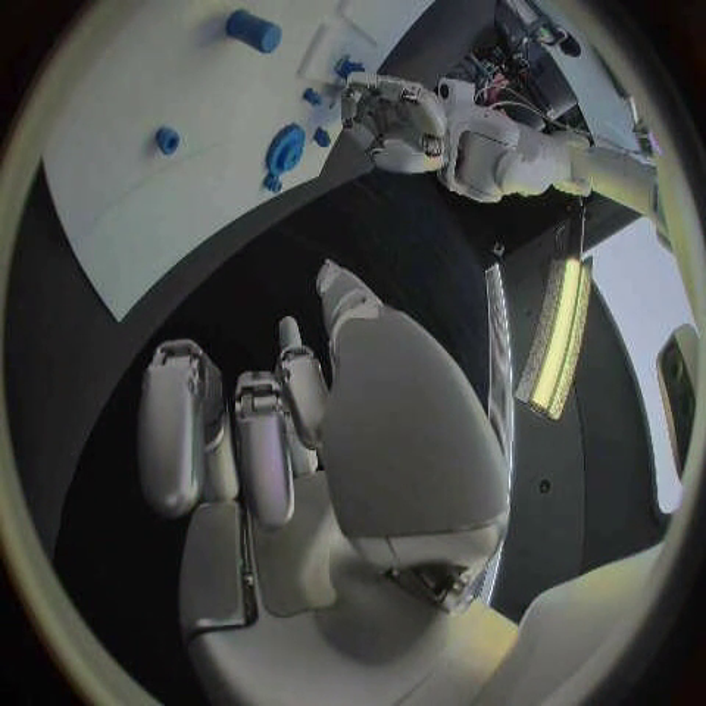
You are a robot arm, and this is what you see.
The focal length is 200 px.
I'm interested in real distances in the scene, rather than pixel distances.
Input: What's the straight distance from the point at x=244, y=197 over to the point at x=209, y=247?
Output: Looks like 3.0in.
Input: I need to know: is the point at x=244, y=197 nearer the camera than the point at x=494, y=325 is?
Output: yes
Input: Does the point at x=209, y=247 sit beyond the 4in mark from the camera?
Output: yes
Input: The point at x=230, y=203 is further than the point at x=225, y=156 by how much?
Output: Around 2.3in, I think.
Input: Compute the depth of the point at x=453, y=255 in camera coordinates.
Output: The depth is 61.2in.
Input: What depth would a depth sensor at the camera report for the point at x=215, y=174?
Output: Roughly 5.5in from the viewpoint.
